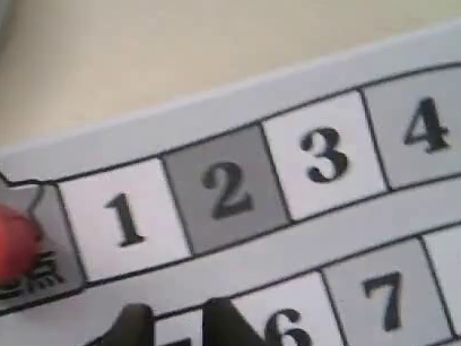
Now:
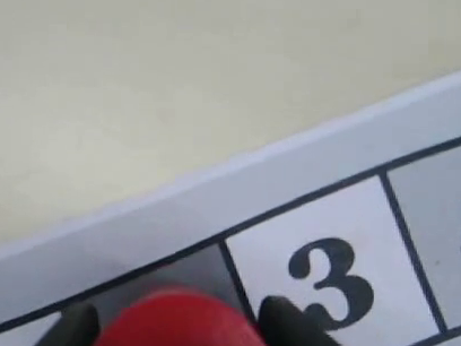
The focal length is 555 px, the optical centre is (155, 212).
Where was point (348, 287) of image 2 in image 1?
[334, 158]
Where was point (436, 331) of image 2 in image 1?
[384, 189]
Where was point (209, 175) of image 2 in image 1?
[256, 84]
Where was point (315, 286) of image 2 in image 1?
[315, 156]
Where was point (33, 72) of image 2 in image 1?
[152, 10]
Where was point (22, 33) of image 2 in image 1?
out of view
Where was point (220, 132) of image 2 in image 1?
[266, 58]
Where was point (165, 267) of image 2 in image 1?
[225, 137]
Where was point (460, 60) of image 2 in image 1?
[414, 27]
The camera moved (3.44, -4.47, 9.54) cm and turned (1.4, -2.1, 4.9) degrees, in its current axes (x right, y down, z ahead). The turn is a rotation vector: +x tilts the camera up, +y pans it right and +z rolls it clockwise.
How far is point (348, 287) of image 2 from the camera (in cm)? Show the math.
Match in image 1: (334, 158)
Lens distortion: small
Corrected for the turn = (334, 158) rotated by (-1.4, 2.1, -4.9) degrees = (351, 155)
Disparity in y = 155 - 287 = -132 px
Pixels from centre = 155 - 212 = -57 px
Depth = (focal length * move down - pixels from centre * move ahead) / disparity = (555 * (-4.47) - (-57) * 9.54) / (-132) = (-2480.85 - (-543.78)) / (-132) = -1937.07 / (-132) = 14.7 cm
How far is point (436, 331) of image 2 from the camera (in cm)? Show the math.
Match in image 1: (384, 189)
Lens distortion: small
Corrected for the turn = (384, 189) rotated by (-1.4, 2.1, -4.9) degrees = (406, 182)
Disparity in y = 182 - 331 = -149 px
Pixels from centre = 182 - 212 = -30 px
Depth = (focal length * move down - pixels from centre * move ahead) / disparity = (555 * (-4.47) - (-30) * 9.54) / (-149) = (-2480.85 - (-286.2)) / (-149) = -2194.65 / (-149) = 14.7 cm
